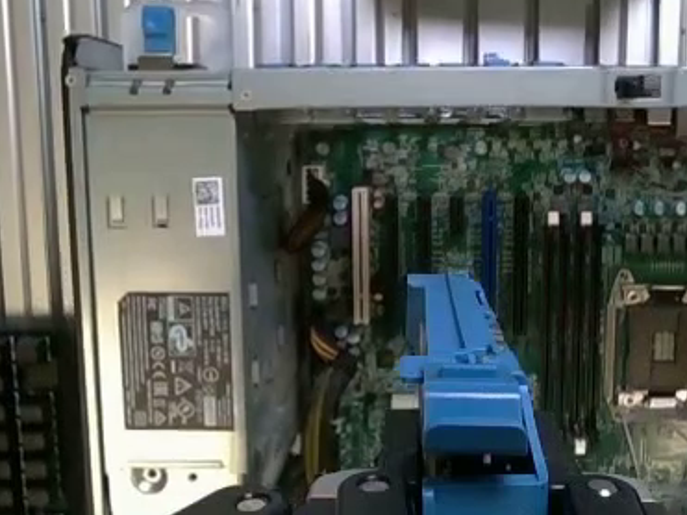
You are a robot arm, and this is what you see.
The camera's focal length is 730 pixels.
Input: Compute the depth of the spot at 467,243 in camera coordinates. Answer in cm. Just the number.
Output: 46.7
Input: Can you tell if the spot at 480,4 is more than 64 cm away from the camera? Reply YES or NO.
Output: NO
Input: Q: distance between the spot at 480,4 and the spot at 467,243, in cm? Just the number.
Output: 15.5
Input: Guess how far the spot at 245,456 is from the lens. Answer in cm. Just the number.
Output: 34.5
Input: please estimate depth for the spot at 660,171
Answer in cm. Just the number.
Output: 44.7
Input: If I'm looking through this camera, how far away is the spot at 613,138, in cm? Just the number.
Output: 44.2
